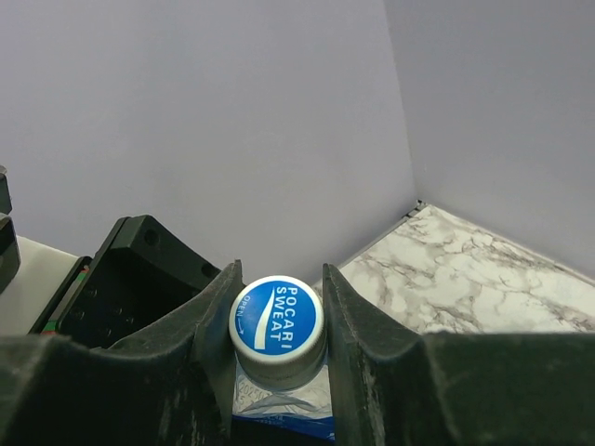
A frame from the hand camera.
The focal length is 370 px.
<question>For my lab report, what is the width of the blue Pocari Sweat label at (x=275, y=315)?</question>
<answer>2.4 cm</answer>
